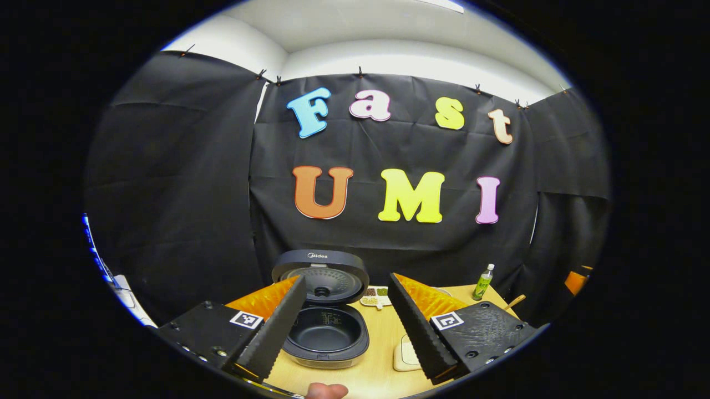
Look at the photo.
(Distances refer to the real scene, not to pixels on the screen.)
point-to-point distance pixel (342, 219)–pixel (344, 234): 83 mm
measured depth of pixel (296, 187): 893 mm
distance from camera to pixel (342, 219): 878 mm
